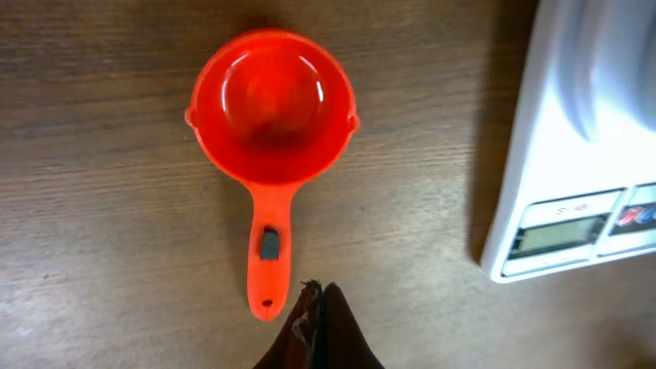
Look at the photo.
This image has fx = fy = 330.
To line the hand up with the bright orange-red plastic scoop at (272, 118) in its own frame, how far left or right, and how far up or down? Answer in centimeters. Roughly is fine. left: 2 cm / up: 4 cm
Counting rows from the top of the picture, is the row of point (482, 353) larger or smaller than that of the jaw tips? larger
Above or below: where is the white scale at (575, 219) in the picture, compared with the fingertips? above
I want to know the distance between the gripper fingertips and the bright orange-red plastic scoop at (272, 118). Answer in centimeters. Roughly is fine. 8 cm
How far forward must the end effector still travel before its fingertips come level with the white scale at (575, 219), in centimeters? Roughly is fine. 9 cm
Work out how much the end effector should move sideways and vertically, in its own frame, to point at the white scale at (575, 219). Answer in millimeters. right: 144 mm / down: 30 mm
